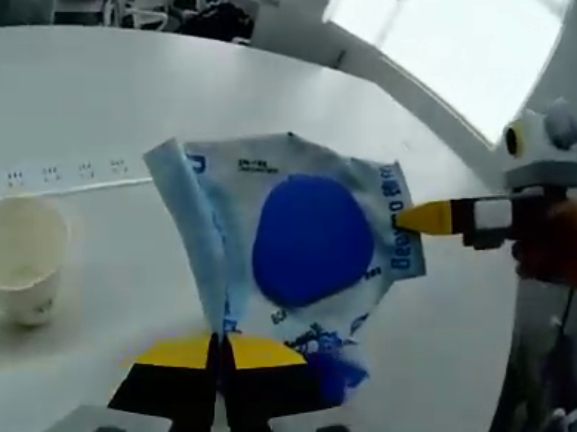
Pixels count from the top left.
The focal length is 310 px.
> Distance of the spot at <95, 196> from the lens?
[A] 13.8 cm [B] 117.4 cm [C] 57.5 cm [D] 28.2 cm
D
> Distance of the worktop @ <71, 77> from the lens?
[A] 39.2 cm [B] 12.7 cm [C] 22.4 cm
A
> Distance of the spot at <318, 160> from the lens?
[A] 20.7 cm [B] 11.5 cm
A
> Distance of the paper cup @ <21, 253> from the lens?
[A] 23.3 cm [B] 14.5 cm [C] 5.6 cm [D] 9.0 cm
B
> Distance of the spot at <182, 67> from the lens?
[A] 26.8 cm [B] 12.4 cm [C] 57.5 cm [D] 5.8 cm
C
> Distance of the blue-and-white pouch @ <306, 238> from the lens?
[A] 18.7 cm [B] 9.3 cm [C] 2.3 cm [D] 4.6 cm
A
